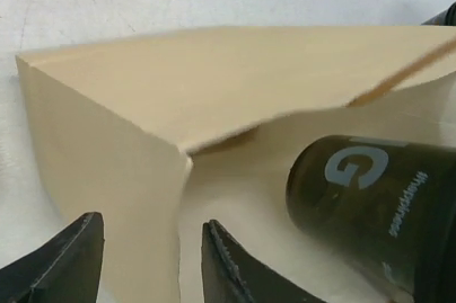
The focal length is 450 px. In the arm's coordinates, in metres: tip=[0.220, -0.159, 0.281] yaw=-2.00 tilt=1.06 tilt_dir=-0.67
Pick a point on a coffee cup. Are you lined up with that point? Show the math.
Coffee cup: at (371, 198)
Spot straight below the gripper: (43, 227)
Gap right in the image ≈ 0.124 m
Gap up in the image ≈ 0.016 m
Image right, in the arm's axes = (cos(yaw), sin(yaw)) = (cos(-2.00), sin(-2.00)) = (-0.416, -0.909)
Image up, in the arm's axes = (-sin(yaw), cos(yaw)) = (0.909, -0.416)
Move = gap right × image right + gap up × image up = 0.124 × (-0.416, -0.909) + 0.016 × (0.909, -0.416) = (-0.037, -0.119) m
Target = tip + move = (0.220, -0.159) + (-0.037, -0.119) = (0.183, -0.278) m
Length of the move = √((-0.037)² + (-0.119)²) = 0.125 m
Lined up (within 0.02 m)? 0.125 ≥ 0.02, so no
